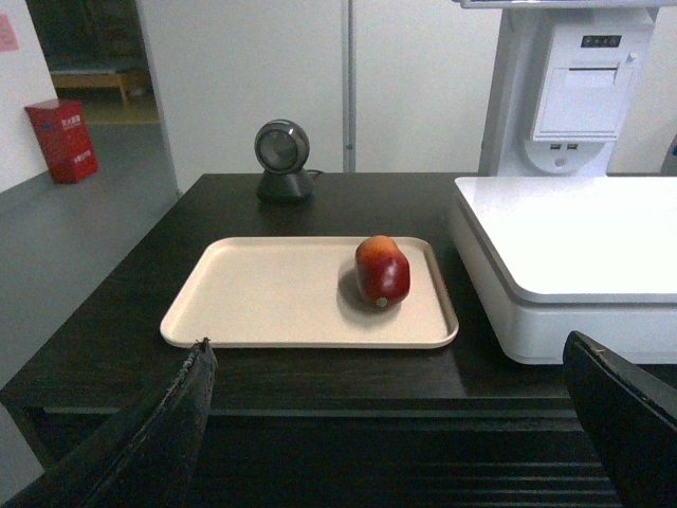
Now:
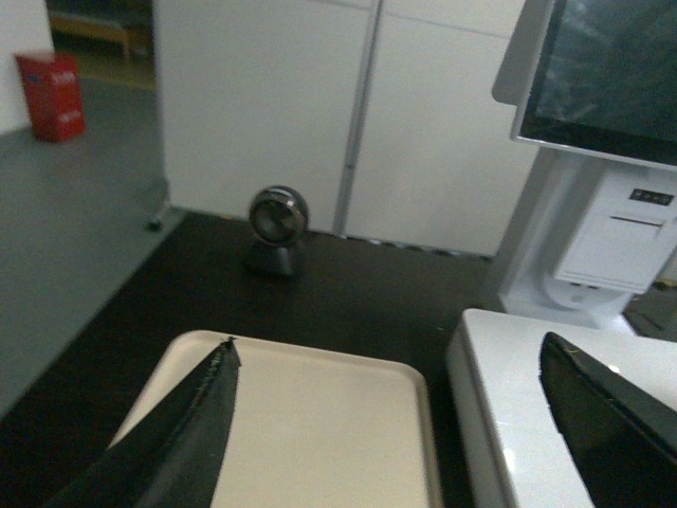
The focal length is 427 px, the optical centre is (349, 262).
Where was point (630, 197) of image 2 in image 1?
[582, 45]
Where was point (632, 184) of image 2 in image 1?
[580, 32]
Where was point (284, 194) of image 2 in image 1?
[283, 123]
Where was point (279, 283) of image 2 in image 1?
[292, 206]
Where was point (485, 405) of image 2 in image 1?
[478, 227]
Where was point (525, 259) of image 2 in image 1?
[505, 134]
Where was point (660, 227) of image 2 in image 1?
[616, 70]
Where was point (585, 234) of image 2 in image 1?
[550, 90]
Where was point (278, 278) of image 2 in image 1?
[291, 203]
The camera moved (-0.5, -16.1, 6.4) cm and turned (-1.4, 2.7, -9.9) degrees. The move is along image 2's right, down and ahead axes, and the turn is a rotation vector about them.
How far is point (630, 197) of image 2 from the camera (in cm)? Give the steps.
Match in image 1: (582, 45)
Lens distortion: small
Without the rotation = (582, 45) rotated by (1.4, -2.7, 9.9) degrees = (593, 79)
Shift in y = 79 − 197 = -118 px
Pixels from centre = 79 − 262 = -183 px
Depth = (focal length × move down − pixels from centre × move ahead) ÷ shift = (427 × (-16.1) − (-183) × 6.4) ÷ (-118) = (-6874.7 − (-1171.2)) ÷ (-118) = -5703.5 ÷ (-118) = 48.3 cm
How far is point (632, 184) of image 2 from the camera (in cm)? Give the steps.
Match in image 1: (580, 32)
Lens distortion: small
Without the rotation = (580, 32) rotated by (1.4, -2.7, 9.9) degrees = (593, 66)
Shift in y = 66 − 184 = -118 px
Pixels from centre = 66 − 262 = -196 px
Depth = (focal length × move down − pixels from centre × move ahead) ÷ shift = (427 × (-16.1) − (-196) × 6.4) ÷ (-118) = (-6874.7 − (-1254.4)) ÷ (-118) = -5620.3 ÷ (-118) = 47.6 cm
